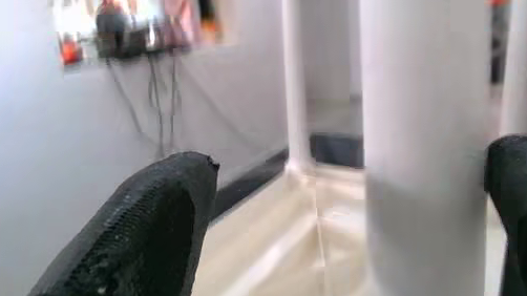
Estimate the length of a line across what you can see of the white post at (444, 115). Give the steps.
Physical size ≈ 2.7 cm
Edges: (365, 115), (488, 115)
Size in the image = 488 - 365 = 123 px
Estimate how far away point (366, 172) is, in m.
0.104
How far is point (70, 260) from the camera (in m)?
0.061
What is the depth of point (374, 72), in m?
0.096
